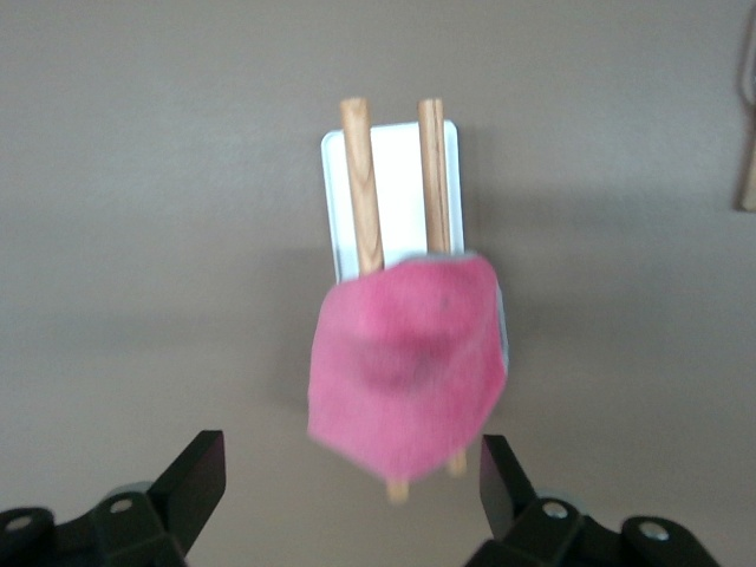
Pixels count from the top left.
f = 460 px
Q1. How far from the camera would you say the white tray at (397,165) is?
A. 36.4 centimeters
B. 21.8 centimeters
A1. A. 36.4 centimeters

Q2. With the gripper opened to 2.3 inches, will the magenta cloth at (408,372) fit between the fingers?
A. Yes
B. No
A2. B. No

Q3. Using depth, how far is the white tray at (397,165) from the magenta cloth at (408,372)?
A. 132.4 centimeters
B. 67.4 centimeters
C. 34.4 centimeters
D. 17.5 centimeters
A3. D. 17.5 centimeters

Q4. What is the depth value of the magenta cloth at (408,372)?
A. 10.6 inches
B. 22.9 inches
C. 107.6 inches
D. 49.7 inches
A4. A. 10.6 inches

